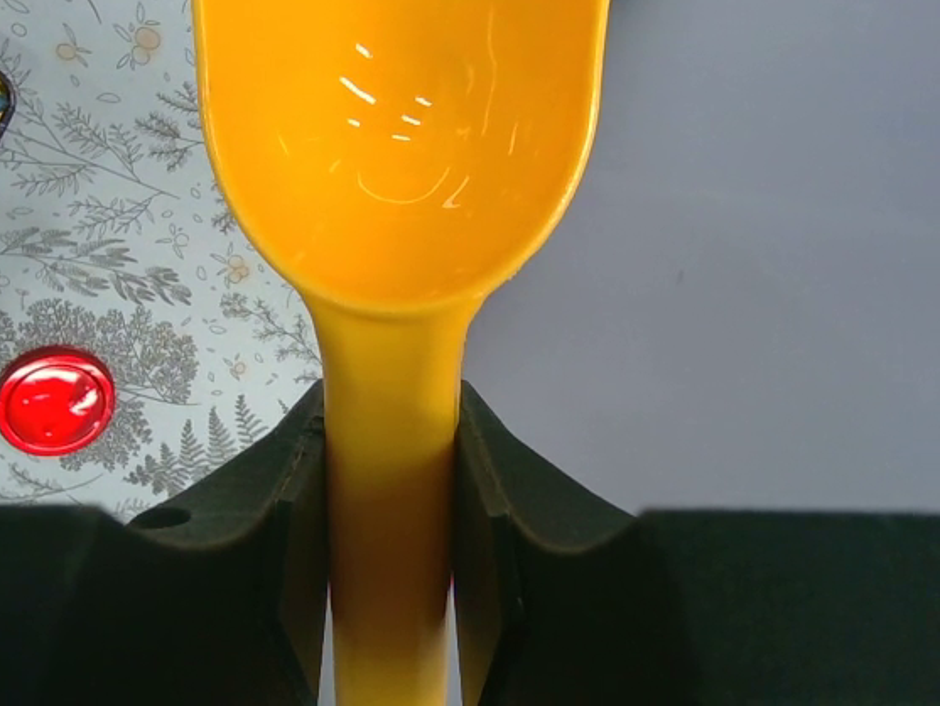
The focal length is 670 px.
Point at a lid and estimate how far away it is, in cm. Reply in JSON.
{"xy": [53, 397], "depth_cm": 37.1}
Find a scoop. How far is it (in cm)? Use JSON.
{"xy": [402, 48], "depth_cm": 10.8}
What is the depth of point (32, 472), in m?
0.388
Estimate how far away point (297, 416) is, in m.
0.118
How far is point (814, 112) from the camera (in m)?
0.394
